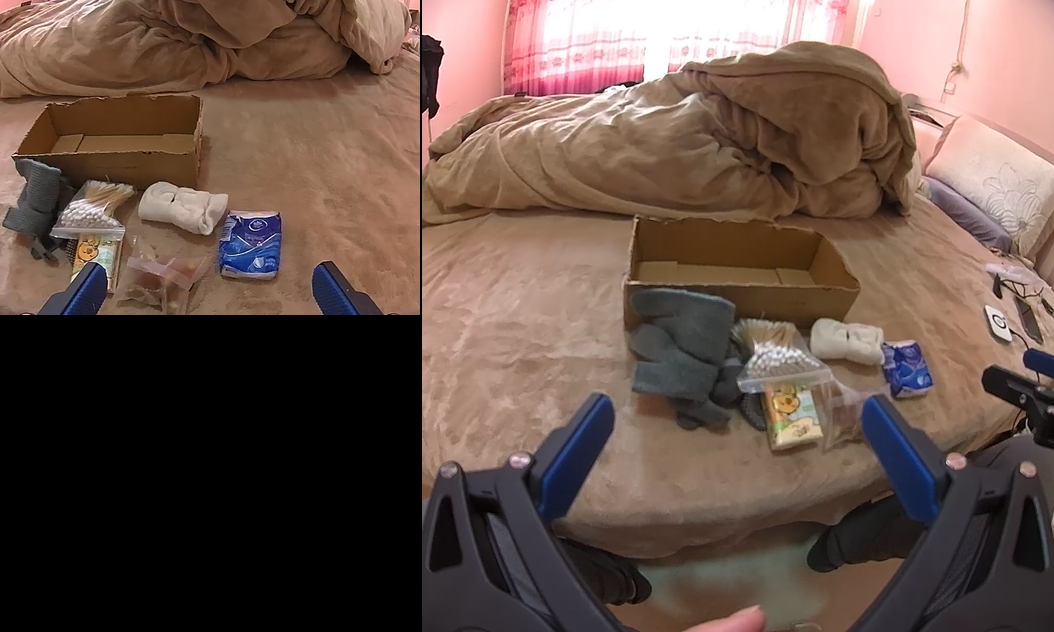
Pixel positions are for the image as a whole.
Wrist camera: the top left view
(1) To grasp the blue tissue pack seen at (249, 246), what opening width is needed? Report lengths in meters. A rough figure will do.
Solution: 0.06 m.
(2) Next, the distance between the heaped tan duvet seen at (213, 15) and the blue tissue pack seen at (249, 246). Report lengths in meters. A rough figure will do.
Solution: 0.38 m.
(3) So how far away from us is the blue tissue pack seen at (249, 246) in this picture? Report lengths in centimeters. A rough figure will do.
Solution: 26 cm.
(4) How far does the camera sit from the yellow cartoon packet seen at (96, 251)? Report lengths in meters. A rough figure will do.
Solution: 0.26 m.
